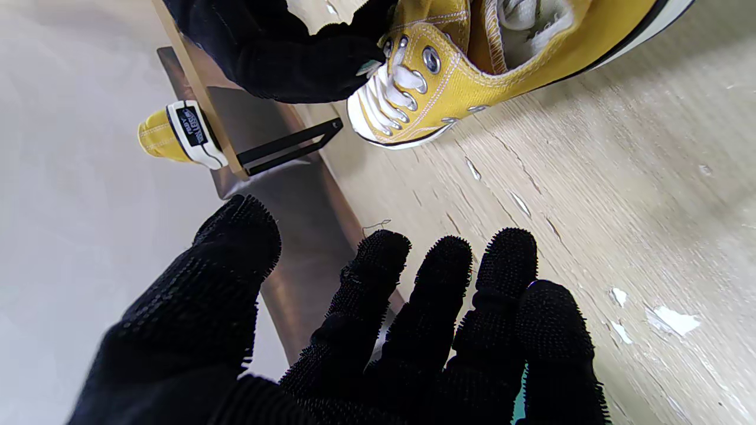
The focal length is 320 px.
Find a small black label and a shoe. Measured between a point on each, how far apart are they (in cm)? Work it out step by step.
Small black label: pixel (187, 114), depth ≈ 36.0 cm
Shoe: pixel (177, 139), depth ≈ 35.8 cm
Difference across the image ≈ 3.1 cm
Depth difference = 36.0 - 35.8 = 0.2 cm
Total distance = √(difference across the image² + depth difference²) = √(3.1² + 0.2²) = 3.1 cm
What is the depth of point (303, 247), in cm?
59.9
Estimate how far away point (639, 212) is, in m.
0.135
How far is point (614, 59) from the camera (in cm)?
11.9
